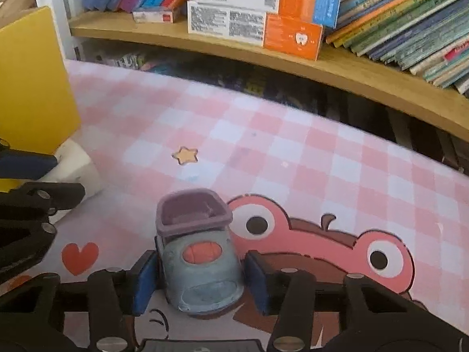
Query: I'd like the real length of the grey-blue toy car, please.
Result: roughly 60 millimetres
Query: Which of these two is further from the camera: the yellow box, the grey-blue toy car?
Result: the yellow box
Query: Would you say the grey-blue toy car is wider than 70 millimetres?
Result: no
